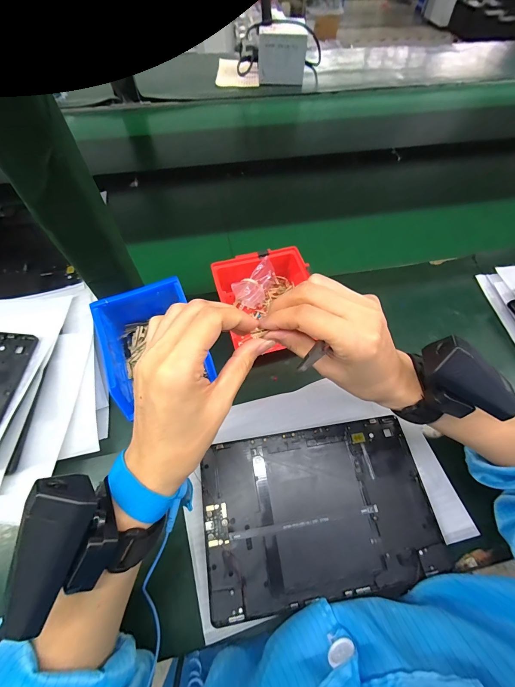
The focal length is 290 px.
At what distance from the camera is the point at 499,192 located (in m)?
0.734

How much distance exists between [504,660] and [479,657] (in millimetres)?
13

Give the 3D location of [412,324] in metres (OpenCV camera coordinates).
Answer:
(0.225, -0.027, 0.419)

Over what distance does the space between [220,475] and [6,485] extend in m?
0.209

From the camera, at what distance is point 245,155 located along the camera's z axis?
0.957 m

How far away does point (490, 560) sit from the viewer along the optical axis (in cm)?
28.9

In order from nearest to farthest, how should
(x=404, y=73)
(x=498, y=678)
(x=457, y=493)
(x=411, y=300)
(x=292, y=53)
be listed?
(x=498, y=678), (x=457, y=493), (x=411, y=300), (x=292, y=53), (x=404, y=73)

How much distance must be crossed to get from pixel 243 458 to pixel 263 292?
218 mm

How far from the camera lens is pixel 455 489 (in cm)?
31.4

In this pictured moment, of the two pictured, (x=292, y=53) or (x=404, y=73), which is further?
(x=404, y=73)

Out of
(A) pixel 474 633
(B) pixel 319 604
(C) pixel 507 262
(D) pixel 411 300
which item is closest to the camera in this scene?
(A) pixel 474 633

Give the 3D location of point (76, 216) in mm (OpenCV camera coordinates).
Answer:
(-162, -114, 260)

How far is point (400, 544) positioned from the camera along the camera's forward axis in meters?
0.293

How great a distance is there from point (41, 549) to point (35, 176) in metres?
0.251

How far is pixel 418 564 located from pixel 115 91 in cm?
107.1

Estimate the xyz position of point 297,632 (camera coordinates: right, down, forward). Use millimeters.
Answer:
(31, 219, 220)

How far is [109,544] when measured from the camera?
0.160m

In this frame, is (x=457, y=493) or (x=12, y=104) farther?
(x=457, y=493)

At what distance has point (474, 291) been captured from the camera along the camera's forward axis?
0.455 meters

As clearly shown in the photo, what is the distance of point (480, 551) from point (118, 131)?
1081 millimetres

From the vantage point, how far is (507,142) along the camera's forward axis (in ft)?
2.259

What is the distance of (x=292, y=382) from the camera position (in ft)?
1.071
